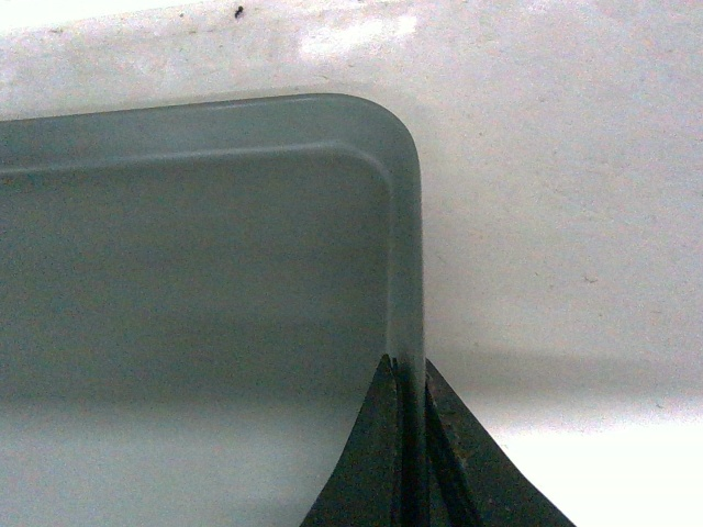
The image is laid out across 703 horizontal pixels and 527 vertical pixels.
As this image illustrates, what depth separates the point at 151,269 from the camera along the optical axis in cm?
13.3

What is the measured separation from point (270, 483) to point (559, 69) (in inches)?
6.55

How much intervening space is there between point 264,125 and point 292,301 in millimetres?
65

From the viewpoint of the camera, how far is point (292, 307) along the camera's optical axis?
0.118 meters

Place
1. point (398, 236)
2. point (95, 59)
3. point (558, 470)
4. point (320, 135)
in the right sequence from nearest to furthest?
1. point (558, 470)
2. point (398, 236)
3. point (320, 135)
4. point (95, 59)

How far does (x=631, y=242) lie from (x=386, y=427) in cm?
9.0

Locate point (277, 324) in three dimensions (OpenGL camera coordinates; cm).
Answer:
(-2.1, -1.4, -11.6)

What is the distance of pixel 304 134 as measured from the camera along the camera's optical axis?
0.481 ft

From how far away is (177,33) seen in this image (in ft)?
0.699

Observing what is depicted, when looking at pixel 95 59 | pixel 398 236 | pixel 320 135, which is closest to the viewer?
pixel 398 236

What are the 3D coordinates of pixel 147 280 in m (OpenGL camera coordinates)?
(-0.063, -0.002, -0.131)

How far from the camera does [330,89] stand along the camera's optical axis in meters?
0.176

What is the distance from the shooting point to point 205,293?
12.5cm

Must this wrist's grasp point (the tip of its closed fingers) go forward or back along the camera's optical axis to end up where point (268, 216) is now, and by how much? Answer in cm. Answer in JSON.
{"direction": "forward", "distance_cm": 3.5}

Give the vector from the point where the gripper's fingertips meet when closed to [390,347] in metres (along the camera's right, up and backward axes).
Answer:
(-0.002, 0.005, -0.004)

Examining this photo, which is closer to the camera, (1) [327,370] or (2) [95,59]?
(1) [327,370]

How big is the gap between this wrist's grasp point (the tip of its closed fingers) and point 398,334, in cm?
0.9

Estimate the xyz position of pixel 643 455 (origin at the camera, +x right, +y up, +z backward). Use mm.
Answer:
(62, -40, -96)

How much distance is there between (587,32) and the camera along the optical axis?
0.169 m

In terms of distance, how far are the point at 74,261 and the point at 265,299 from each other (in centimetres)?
7.0

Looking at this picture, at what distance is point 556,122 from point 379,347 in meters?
0.103

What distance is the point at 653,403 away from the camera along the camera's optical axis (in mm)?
100

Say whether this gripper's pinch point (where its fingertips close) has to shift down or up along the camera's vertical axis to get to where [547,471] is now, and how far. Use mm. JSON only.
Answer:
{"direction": "down", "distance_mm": 21}

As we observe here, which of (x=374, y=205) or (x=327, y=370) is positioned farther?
(x=374, y=205)

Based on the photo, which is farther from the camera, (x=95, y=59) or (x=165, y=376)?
(x=95, y=59)

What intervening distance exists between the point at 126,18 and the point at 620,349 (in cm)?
26.5

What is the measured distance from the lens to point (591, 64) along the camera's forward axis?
16.0 cm
